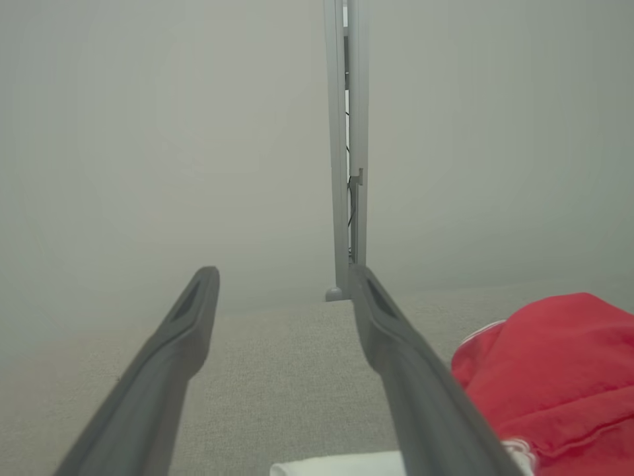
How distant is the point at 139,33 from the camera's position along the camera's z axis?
548 millimetres

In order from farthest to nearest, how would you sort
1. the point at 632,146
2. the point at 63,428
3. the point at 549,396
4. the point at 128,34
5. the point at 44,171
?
the point at 632,146 → the point at 44,171 → the point at 128,34 → the point at 63,428 → the point at 549,396

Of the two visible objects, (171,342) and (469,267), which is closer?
(171,342)

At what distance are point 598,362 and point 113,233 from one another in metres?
0.762

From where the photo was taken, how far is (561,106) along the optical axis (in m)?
0.672

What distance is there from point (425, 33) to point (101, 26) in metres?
0.577

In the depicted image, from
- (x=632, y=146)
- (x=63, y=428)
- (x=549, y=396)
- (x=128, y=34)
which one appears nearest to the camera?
(x=549, y=396)

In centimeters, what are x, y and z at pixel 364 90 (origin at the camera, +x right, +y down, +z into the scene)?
(8.8, -27.8, 62.9)

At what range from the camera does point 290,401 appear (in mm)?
277

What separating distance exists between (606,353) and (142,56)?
2.386 ft

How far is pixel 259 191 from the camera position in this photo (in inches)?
25.98

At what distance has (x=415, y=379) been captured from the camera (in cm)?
6.8

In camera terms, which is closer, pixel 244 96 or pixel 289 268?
pixel 244 96

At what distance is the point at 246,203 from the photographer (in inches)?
26.19

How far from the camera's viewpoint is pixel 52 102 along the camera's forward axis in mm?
563

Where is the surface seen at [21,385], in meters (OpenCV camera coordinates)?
(-0.334, 0.166, 0.319)

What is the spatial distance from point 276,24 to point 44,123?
475mm

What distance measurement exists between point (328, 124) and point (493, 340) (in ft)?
1.608

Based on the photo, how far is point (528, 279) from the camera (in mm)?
798

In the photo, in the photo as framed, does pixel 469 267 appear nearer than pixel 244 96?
No

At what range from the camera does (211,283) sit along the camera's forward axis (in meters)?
0.093

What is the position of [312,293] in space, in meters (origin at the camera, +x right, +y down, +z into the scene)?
(-0.012, 0.131, 0.751)

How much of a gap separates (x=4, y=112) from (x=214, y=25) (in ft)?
1.432
